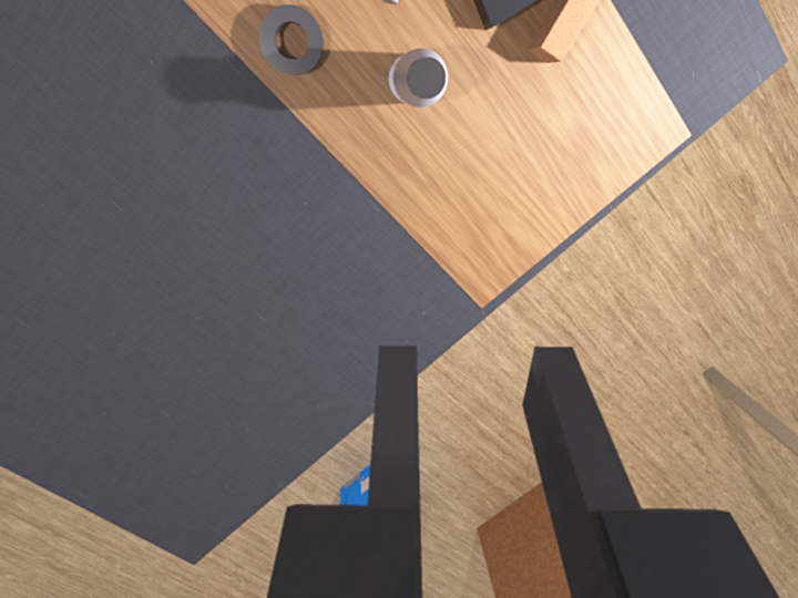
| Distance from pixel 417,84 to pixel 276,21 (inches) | 6.8 |
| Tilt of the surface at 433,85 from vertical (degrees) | 90 |
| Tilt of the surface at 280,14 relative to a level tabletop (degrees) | 0 |
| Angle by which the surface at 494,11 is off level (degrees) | 1 |
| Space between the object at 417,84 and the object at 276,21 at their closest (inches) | 2.6 |
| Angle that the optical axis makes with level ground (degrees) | 65 |
